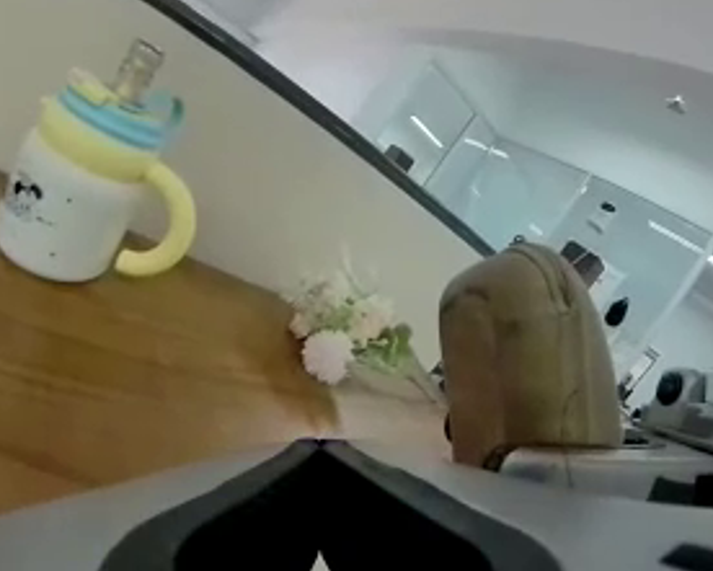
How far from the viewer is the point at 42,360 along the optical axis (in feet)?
0.716

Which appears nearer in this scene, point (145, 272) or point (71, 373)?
point (71, 373)

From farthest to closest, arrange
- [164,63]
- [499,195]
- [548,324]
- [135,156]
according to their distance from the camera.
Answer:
[499,195] > [164,63] > [135,156] > [548,324]

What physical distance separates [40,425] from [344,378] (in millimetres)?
375

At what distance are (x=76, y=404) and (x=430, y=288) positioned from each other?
716 millimetres

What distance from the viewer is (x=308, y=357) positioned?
46.3cm

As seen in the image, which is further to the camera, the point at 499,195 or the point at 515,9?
the point at 499,195

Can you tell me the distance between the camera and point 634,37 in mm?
1456

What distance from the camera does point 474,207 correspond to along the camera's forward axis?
4063mm

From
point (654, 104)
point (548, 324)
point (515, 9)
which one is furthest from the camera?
point (654, 104)

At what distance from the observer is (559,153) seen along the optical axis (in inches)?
135.20

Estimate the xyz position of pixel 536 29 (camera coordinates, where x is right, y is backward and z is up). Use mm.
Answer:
(1047, -1852, 1415)

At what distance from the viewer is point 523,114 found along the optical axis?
3694 mm

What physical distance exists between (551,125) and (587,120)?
14.39 inches

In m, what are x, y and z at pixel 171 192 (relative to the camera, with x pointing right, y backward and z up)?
(-0.158, -0.304, 0.079)

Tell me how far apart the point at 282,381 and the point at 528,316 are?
0.318 m

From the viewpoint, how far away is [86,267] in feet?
0.974

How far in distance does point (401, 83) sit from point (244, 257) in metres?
3.247

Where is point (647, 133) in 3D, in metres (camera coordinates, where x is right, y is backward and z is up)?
(2.529, -2.828, 1.247)

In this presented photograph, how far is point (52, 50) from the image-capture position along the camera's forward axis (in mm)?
307

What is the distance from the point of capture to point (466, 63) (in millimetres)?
3360

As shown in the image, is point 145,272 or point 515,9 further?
point 515,9

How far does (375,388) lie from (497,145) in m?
4.151
